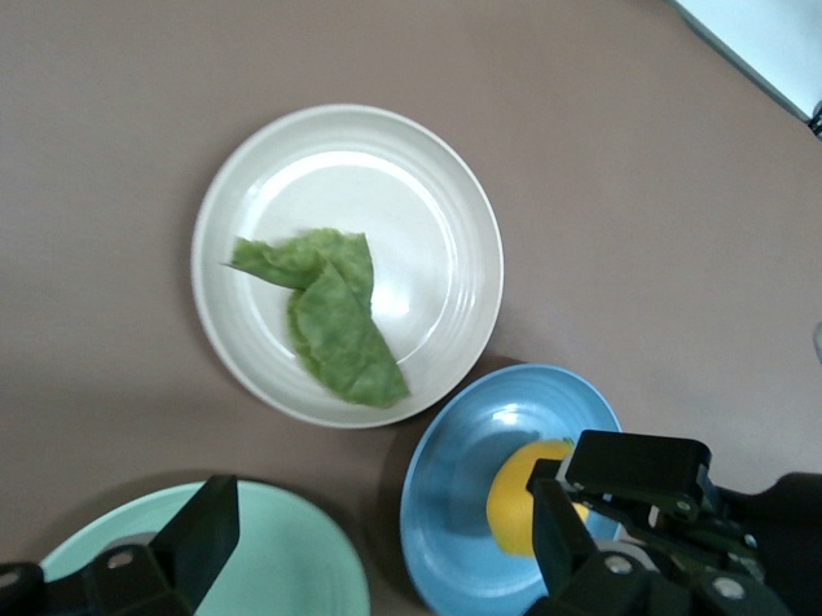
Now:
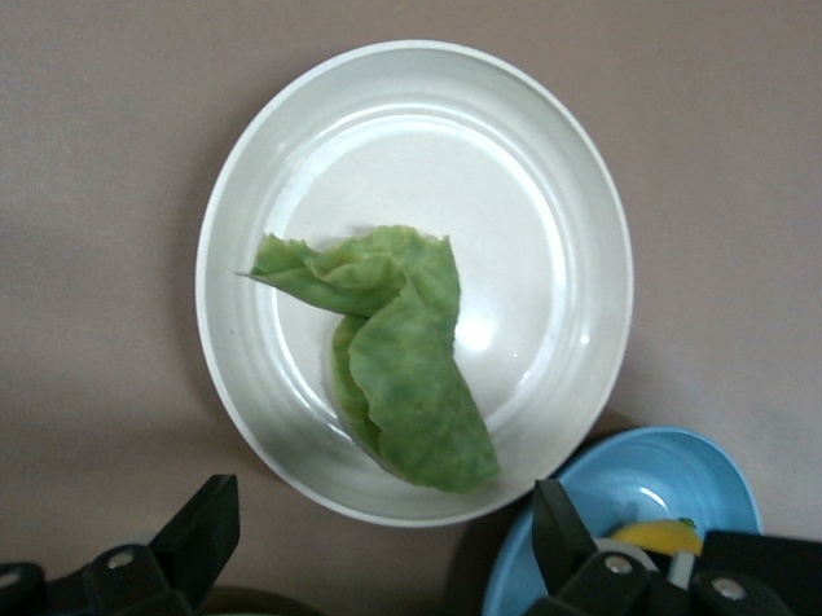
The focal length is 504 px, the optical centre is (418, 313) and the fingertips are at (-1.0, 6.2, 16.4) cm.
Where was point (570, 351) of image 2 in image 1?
[463, 310]
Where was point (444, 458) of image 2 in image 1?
[365, 382]
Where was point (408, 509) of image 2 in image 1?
[344, 417]
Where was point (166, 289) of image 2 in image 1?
[176, 276]
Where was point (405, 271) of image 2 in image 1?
[328, 257]
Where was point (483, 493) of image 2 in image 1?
[399, 408]
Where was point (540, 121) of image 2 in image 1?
[428, 151]
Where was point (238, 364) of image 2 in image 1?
[225, 323]
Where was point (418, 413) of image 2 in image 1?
[344, 351]
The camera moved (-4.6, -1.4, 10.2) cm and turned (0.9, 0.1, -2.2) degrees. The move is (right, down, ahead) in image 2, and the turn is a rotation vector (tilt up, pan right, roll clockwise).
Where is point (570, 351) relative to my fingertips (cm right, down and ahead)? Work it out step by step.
In image 1: (463, 310)
Lens distortion: small
With the camera's turn undone = (463, 310) rotated by (-0.9, -0.1, 2.2) degrees = (462, 320)
Shift in x = 462 - 570 = -108 px
Pixels from centre = 462 - 418 = 44 px
Depth = (focal length * move right - pixels from centre * move ahead) / shift = (504 * (-4.6) - 44 * 10.2) / (-108) = (-2318.4 - 448.8) / (-108) = -2767.2 / (-108) = 25.6 cm
Right of the camera = (x - centre x) * depth / focal length = (570 - 418) * 25.6 / 504 = 7.7 cm
Down from the camera = (y - centre y) * depth / focal length = (351 - 313) * 25.6 / 504 = 1.9 cm
Offset = (right, down, depth) - fingertips = (7.7, 1.9, 25.6) - (-1.0, 6.2, 16.4) = (8.7, -4.3, 9.2) cm
Would the fingertips close on that exact spot? no
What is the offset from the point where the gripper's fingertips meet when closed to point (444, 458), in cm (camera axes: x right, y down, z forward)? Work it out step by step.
In image 1: (365, 382)
Lens distortion: small
With the camera's turn undone = (365, 382) rotated by (-0.9, -0.1, 2.2) degrees = (361, 388)
Shift in x = 361 - 444 = -83 px
Pixels from centre = 361 - 418 = -57 px
Depth = (focal length * move right - pixels from centre * move ahead) / shift = (504 * (-4.6) - (-57) * 10.2) / (-83) = (-2318.4 - (-581.4)) / (-83) = -1737 / (-83) = 20.9 cm
Right of the camera = (x - centre x) * depth / focal length = (444 - 418) * 20.9 / 504 = 1.1 cm
Down from the camera = (y - centre y) * depth / focal length = (458 - 313) * 20.9 / 504 = 6.0 cm
Offset = (right, down, depth) - fingertips = (1.1, 6.0, 20.9) - (-1.0, 6.2, 16.4) = (2.1, -0.2, 4.5) cm
Would the fingertips close on that exact spot? no
